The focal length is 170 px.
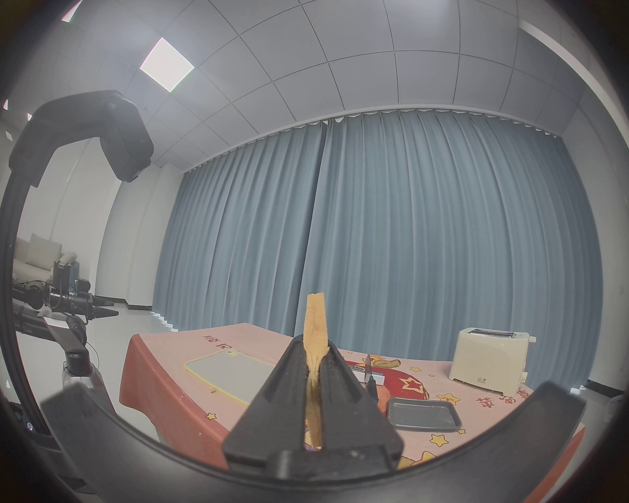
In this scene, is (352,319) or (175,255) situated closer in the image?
(352,319)

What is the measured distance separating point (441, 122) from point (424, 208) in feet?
3.388

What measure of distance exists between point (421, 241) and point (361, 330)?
0.744 m

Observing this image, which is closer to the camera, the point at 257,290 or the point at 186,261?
the point at 257,290

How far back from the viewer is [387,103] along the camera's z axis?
53.58 inches

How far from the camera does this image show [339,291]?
1.213 metres

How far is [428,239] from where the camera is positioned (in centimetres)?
104.1

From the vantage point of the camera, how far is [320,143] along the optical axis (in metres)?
1.589

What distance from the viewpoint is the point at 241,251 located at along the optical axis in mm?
1659

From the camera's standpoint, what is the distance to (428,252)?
1028 mm

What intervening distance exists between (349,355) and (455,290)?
87.4 centimetres

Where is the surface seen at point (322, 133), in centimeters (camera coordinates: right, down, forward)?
(8.9, -129.1, 163.5)

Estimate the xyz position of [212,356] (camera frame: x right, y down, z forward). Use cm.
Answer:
(-30.5, 31.6, 41.5)

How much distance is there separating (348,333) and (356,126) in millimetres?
1922

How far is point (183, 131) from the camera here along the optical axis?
1.789m

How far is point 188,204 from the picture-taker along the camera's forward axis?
7.788ft

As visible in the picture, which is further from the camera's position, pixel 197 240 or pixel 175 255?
pixel 175 255

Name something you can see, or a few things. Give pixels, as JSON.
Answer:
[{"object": "bread", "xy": [315, 321]}]
